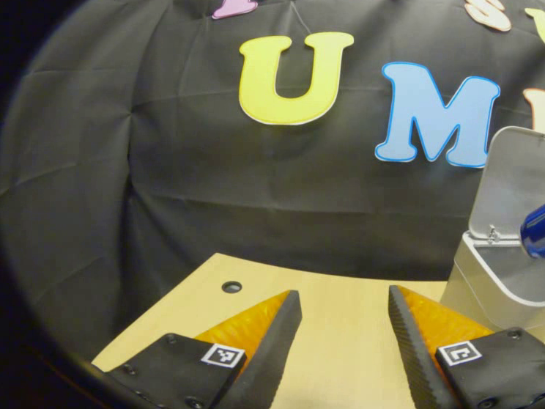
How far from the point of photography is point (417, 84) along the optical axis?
1.549 feet

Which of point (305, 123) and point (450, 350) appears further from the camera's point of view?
point (305, 123)

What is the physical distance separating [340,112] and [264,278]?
0.585 meters

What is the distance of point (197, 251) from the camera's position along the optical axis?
884 mm

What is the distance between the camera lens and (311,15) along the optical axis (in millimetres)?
515

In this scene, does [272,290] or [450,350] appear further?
[272,290]

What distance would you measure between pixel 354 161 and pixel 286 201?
0.242 metres

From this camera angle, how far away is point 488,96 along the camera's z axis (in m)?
0.394

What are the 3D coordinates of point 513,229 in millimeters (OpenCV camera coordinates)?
(417, 64, 247)

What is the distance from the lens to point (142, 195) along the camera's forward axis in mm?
895

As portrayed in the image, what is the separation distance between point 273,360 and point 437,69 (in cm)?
77.5

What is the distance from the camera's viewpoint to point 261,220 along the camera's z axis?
750 millimetres

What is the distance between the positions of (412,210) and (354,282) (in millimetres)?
295

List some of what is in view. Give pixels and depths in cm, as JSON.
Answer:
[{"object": "open grey plastic bin", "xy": [519, 285], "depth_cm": 25.1}]

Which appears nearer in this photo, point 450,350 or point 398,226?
point 450,350

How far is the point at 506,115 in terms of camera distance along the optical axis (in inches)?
15.19

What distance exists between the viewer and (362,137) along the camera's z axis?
0.581 m

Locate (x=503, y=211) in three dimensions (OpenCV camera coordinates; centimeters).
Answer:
(37.8, 2.2, 24.9)
